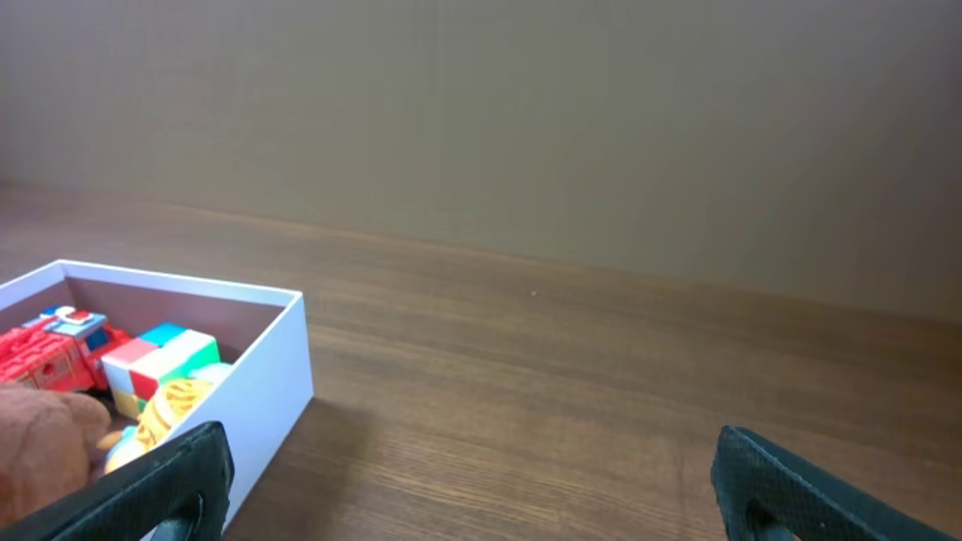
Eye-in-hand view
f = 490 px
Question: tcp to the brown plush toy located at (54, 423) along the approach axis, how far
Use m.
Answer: 0.110 m

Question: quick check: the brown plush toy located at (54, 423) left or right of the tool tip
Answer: left

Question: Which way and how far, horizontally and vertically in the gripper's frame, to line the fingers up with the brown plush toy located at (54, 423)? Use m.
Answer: left 0.207 m, down 0.096 m

